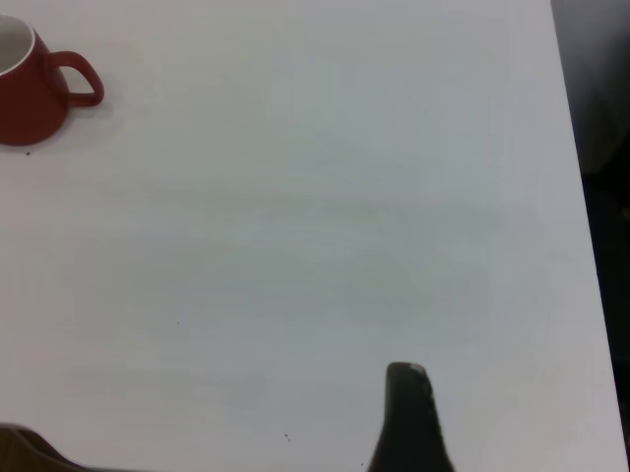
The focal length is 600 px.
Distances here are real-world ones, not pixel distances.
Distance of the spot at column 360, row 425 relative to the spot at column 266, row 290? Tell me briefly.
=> 13.3 centimetres
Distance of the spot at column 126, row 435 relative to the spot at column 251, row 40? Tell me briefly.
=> 41.0 centimetres
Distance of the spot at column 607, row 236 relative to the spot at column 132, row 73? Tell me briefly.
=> 56.5 centimetres
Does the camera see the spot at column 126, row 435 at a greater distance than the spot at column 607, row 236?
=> no
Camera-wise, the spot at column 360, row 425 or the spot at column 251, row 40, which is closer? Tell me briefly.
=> The spot at column 360, row 425, I think.
